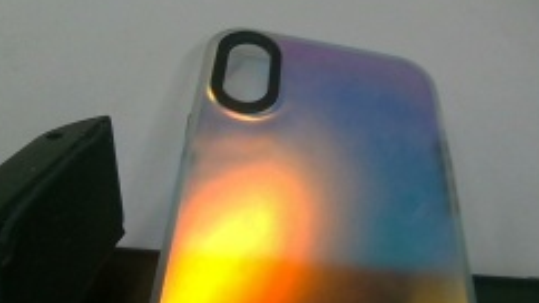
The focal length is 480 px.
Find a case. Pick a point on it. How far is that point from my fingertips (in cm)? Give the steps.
Where the fingertips would meet: at (340, 157), depth ≈ 11.2 cm
Case: at (315, 230), depth ≈ 11.5 cm
Ahead = object depth − fingertip depth = 11.5 − 11.2 = 0.3 cm
Right of the fingertips ≈ -0.6 cm
Down from the fingertips ≈ 1.8 cm
Total distance = √(ahead² + right² + down²) = √(0.3² + (-0.6)² + 1.8²) = 1.9 cm
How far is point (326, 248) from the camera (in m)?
0.113
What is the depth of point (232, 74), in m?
0.152
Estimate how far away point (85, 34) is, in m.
0.149
